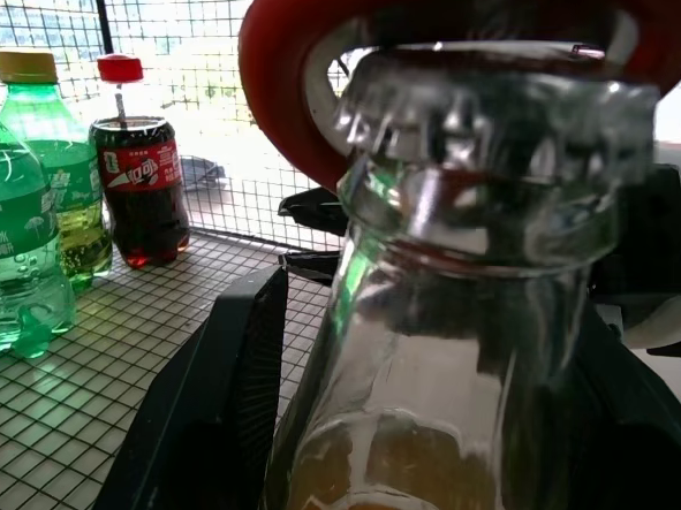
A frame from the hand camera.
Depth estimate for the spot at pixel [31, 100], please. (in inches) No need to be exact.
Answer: 11 in.
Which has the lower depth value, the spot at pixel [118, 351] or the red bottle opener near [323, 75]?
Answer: The red bottle opener near [323, 75].
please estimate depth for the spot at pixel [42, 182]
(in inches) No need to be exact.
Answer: 10 in.
